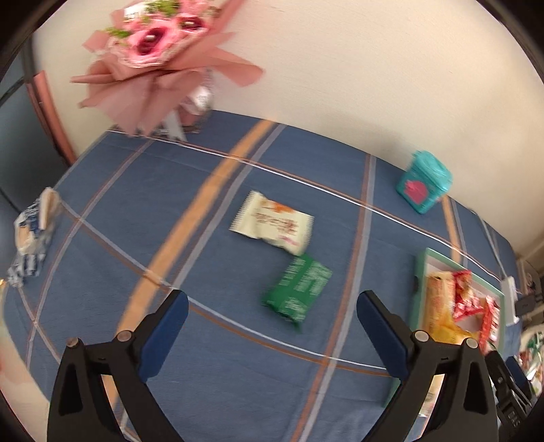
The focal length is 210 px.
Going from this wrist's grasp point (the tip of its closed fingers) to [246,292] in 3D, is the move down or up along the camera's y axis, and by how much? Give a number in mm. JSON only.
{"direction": "down", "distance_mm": 32}

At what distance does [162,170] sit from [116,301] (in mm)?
226

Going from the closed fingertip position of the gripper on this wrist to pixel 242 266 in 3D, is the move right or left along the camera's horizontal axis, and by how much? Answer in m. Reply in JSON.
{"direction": "left", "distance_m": 0.033}

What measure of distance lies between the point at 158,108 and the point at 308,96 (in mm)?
272

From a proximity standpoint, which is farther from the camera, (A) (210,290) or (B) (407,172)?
(B) (407,172)

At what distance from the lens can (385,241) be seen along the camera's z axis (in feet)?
0.906

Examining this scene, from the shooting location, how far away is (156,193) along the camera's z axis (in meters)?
0.290

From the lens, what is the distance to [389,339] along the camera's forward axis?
2.72 inches

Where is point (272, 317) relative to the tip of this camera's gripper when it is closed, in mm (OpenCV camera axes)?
(2, 58, 88)

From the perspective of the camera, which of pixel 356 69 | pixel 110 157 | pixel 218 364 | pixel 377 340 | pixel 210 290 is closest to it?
pixel 377 340

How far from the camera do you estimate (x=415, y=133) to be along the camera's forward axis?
0.303m

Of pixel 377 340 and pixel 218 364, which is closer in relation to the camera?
pixel 377 340

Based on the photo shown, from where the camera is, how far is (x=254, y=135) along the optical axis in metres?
0.374

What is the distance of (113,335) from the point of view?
0.180 m

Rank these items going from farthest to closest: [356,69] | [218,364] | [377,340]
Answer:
[356,69] → [218,364] → [377,340]

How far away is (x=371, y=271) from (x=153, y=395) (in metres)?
0.314

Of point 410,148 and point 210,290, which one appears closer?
point 210,290

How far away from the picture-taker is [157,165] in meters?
0.320

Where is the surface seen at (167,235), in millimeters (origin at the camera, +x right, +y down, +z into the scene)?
(-139, 2, 257)

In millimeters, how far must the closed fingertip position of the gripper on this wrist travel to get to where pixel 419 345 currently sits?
94

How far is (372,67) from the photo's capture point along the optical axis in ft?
0.801

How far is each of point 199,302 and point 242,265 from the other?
68mm

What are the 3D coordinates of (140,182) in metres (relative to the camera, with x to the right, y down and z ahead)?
(-0.222, -0.087, 0.300)

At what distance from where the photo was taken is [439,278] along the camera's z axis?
21.0 cm

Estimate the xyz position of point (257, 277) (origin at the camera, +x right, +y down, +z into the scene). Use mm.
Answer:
(-16, 51, 240)

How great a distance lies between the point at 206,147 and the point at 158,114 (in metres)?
0.121

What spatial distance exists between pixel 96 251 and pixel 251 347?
10.21 inches
